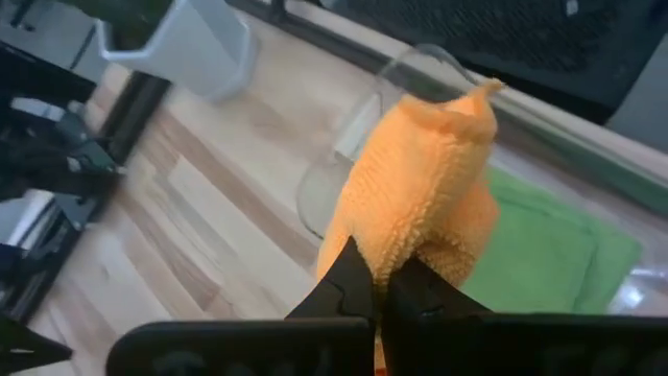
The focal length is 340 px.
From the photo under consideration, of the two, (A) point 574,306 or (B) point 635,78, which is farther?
(B) point 635,78

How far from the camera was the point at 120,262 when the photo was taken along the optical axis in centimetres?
50.8

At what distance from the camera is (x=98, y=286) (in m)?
0.520

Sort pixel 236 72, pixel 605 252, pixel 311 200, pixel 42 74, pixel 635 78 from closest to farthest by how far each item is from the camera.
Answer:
pixel 605 252 → pixel 311 200 → pixel 236 72 → pixel 635 78 → pixel 42 74

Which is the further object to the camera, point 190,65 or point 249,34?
point 249,34

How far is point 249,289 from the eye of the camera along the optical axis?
0.404m

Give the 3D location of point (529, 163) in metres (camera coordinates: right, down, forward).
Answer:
(0.177, -0.023, 0.305)

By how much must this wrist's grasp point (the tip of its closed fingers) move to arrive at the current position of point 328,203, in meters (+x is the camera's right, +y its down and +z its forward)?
(-0.017, -0.003, 0.273)

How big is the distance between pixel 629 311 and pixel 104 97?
766 mm

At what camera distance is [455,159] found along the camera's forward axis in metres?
0.078

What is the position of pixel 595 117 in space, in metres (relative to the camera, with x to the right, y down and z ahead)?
(0.420, -0.115, 0.539)

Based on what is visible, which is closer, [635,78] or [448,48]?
[635,78]

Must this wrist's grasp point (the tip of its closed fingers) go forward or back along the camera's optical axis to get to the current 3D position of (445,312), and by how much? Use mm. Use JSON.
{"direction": "back", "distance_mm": 49}

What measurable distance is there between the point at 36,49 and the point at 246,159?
9.514 ft

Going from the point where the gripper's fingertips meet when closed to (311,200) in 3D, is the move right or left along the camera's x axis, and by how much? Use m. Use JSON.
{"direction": "left", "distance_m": 0.037}

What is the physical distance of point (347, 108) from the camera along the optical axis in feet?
1.294

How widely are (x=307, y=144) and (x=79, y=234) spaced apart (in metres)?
0.443

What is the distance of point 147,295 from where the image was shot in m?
0.473

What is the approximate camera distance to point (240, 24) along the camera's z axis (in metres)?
0.436

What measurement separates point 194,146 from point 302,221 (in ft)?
0.704

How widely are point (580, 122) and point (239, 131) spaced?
0.380m

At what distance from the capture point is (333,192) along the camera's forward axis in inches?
15.03

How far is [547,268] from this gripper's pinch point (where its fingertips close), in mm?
247

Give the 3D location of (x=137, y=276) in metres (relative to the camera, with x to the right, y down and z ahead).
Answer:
(-0.286, 0.126, 0.488)

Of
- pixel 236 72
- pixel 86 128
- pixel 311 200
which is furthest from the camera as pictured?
pixel 86 128

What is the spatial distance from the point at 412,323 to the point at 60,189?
0.606 meters

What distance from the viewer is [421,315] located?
0.060 m
